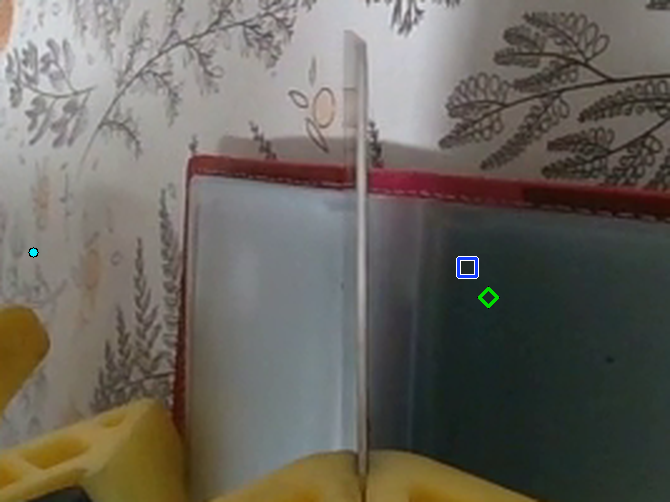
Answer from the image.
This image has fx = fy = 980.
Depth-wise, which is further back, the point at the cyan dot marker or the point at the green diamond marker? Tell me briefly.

The point at the cyan dot marker.

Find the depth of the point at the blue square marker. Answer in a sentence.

The point at the blue square marker sits about 119 millimetres away.

